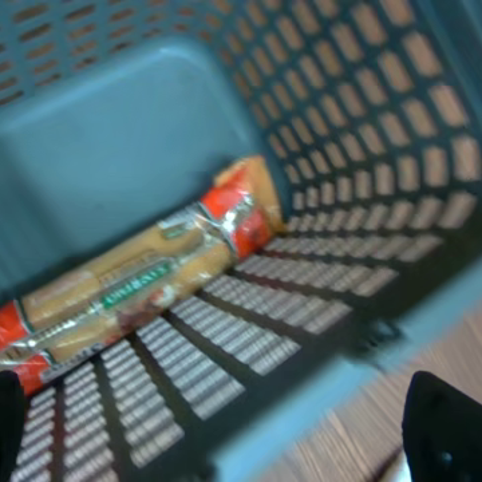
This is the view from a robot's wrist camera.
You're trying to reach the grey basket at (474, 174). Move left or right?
Easy: right.

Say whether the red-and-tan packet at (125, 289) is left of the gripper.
yep

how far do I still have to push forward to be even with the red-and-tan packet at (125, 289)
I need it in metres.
Roughly 0.241 m ahead of the tips.

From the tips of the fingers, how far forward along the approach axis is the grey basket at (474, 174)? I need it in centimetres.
Still 18.7 cm.

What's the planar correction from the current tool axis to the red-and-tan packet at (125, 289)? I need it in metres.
The gripper should go 0.070 m left and 0.125 m down.

